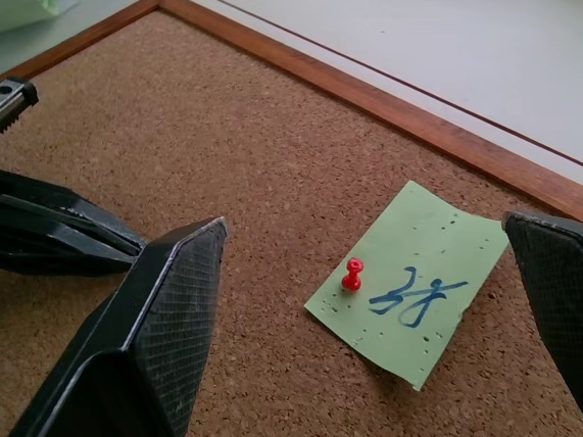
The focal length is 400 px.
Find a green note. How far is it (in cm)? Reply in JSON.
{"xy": [416, 281], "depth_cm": 15.3}
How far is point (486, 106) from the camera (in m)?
0.209
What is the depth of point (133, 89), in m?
0.243
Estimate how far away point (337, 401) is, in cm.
13.2
